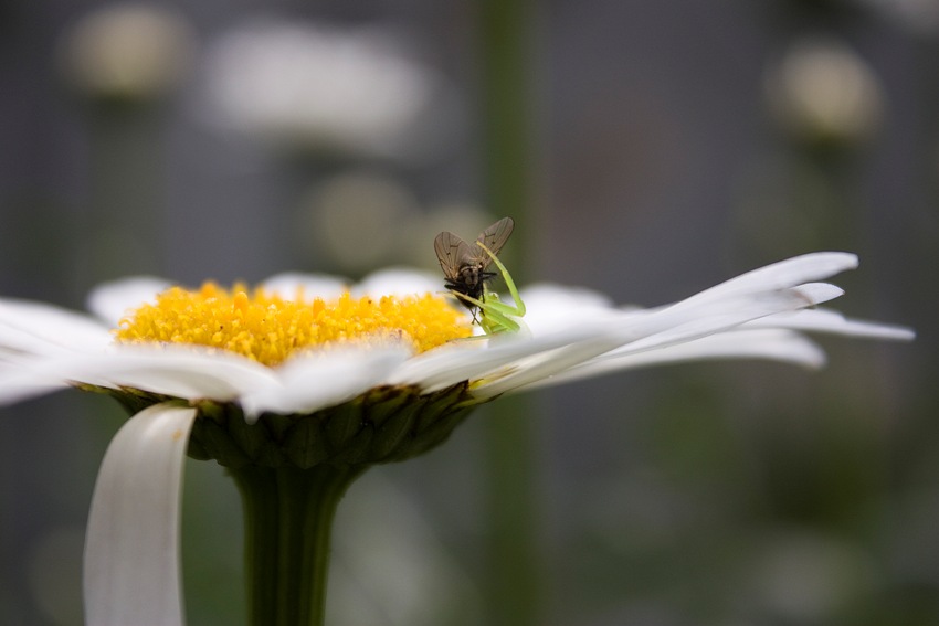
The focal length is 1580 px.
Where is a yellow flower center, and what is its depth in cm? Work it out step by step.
Location: (286, 322)
Edge pixels: (120, 322), (468, 326)
Apparent size = sqrt((468 - 120)**2 + (326 - 322)**2) = 348 px
Actual size ~ 2.1 cm
Depth = focal length * actual size / apparent size = 1580 * 2.1 / 348 = 9.5 cm
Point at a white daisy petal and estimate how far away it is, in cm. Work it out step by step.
Location: (661, 329)
Edge pixels: (478, 389), (840, 289)
Apparent size = sqrt((840 - 478)**2 + (389 - 289)**2) = 376 px
Actual size ~ 2.0 cm
Depth = focal length * actual size / apparent size = 1580 * 2.0 / 376 = 8.4 cm
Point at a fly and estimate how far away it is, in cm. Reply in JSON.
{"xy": [471, 261], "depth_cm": 9.5}
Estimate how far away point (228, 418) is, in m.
0.085
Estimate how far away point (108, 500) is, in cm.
7.8
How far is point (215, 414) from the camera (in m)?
0.084
